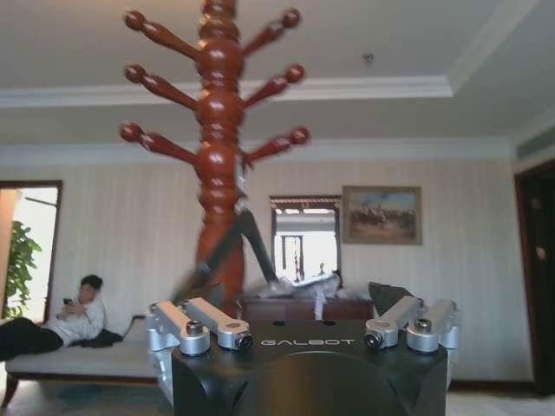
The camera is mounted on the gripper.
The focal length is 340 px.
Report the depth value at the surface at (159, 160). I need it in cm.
The camera is 381.0 cm from the surface at (159, 160).

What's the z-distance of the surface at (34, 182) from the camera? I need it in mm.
3898 mm or so.

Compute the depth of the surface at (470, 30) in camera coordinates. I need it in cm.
Around 213.0 cm.

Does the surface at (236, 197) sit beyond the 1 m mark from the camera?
no

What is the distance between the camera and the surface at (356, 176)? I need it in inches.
Looks like 144.0 in.

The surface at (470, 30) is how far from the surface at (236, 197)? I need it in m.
About 2.313 m, straight-line.

